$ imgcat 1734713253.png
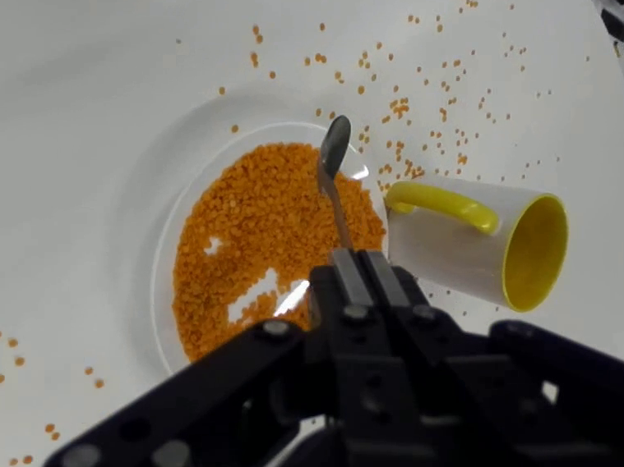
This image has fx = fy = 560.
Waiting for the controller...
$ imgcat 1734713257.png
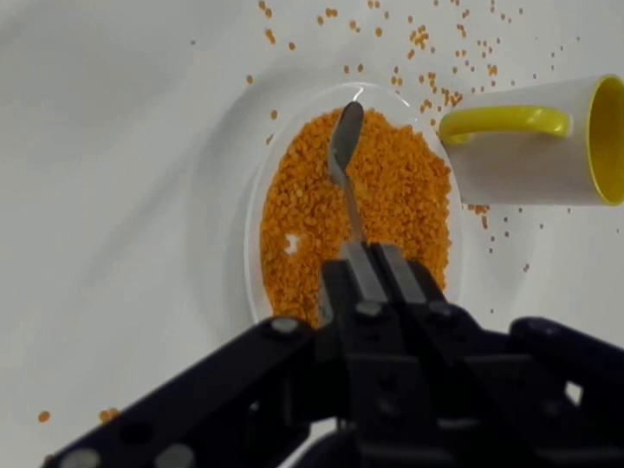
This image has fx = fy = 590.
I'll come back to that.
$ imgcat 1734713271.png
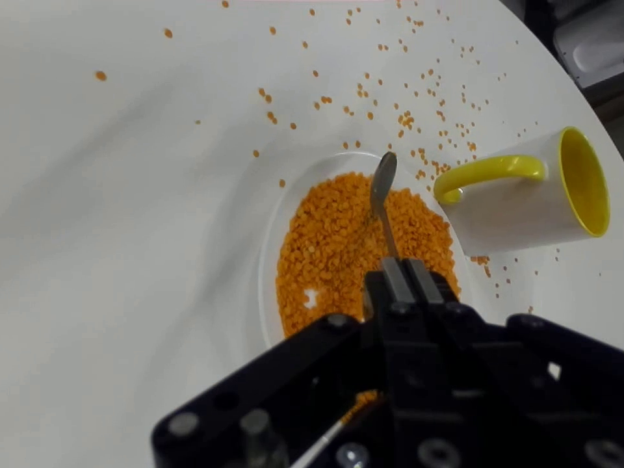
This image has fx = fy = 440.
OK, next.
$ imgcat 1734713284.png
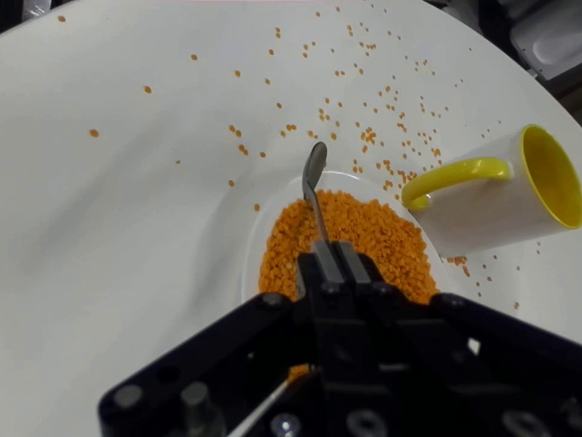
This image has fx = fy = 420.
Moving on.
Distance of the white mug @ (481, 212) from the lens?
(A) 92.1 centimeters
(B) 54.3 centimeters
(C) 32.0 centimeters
(C) 32.0 centimeters
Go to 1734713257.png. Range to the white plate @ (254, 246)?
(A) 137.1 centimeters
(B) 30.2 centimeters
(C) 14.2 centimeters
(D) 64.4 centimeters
(B) 30.2 centimeters
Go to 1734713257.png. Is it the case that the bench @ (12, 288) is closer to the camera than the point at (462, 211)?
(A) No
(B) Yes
(B) Yes
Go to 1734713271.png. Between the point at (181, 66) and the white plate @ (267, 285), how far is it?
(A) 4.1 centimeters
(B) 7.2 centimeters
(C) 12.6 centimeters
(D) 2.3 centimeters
(C) 12.6 centimeters
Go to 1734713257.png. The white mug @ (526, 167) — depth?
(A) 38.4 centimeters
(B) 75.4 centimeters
(A) 38.4 centimeters
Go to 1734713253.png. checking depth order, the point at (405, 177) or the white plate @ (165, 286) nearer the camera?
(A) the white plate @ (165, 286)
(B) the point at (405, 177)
(A) the white plate @ (165, 286)
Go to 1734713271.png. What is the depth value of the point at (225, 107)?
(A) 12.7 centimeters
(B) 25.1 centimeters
(B) 25.1 centimeters
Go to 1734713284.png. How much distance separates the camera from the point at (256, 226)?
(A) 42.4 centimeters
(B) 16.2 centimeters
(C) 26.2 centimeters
(C) 26.2 centimeters
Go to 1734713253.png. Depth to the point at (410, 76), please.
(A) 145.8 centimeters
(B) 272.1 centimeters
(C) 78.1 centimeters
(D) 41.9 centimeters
(D) 41.9 centimeters
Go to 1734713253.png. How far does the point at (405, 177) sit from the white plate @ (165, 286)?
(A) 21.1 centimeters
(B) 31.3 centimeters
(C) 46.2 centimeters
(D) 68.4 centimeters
(A) 21.1 centimeters
